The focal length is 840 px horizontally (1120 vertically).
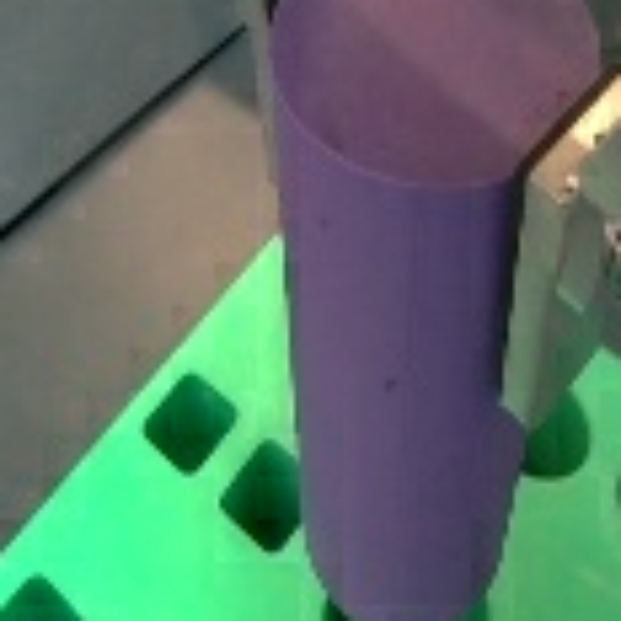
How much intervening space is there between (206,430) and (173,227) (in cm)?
12.6

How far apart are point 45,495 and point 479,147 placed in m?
0.277

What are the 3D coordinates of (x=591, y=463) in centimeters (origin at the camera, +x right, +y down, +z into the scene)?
(9.5, 3.9, 27.5)

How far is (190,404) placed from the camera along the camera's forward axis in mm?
313

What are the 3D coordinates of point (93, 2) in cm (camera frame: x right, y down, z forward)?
(-11.4, -12.1, 46.6)

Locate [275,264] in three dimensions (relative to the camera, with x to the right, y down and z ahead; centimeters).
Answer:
(-1.3, -1.3, 33.1)

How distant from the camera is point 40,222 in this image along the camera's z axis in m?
0.434

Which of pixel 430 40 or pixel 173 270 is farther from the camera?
pixel 173 270

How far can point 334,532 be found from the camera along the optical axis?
16.6 centimetres

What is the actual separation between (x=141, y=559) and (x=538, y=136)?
0.194 metres

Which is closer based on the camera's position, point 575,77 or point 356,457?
point 575,77

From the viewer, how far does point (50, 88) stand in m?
0.450

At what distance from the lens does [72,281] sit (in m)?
0.411

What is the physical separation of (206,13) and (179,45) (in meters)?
0.024

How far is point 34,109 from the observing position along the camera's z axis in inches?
17.51

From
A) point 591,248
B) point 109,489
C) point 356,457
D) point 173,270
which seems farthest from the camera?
point 173,270

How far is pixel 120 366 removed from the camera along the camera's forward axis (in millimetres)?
380

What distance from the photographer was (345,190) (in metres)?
0.117

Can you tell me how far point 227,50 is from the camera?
0.499m

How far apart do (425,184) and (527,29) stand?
30 mm

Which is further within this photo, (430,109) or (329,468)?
(329,468)

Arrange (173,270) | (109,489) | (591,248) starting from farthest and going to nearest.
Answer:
(173,270), (109,489), (591,248)

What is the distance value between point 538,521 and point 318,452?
5.29 inches
